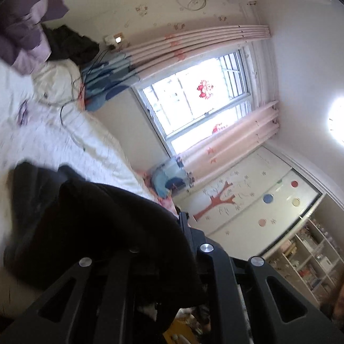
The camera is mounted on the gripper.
Prompt: How far back from the lens is the wardrobe at (250, 209)? A rough figure will do. Reply in plain English.
Response: Looks like 164 centimetres.

Prompt: How far is the bed at (38, 138) from me, looking through this camera? A rough figure will do. Reply in plain English.
Response: Estimated at 36 centimetres.

Prompt: When you look at this photo, can you tell me which of the two, pixel (260, 60) or pixel (247, 276), is positioned farther away from the camera that took it? Reply in plain English.
Response: The farther one is pixel (260, 60).

Prompt: how much further back is pixel (262, 102) compared to pixel (279, 76)
A rough figure will do. Reply in plain English.
Response: Pixel (262, 102) sits 33 centimetres further back.

Prompt: What's the camera's distance to pixel (284, 243)? A rough figure will do. Reply in plain English.
Response: Roughly 126 centimetres.

Prompt: What depth does the camera see pixel (142, 94) at? A rough figure will do. Reply in plain English.
Response: Close to 124 centimetres.

Prompt: What distance separates pixel (285, 252) from the camera? A rough figure will do. Reply in plain English.
Response: I'd say 133 centimetres.

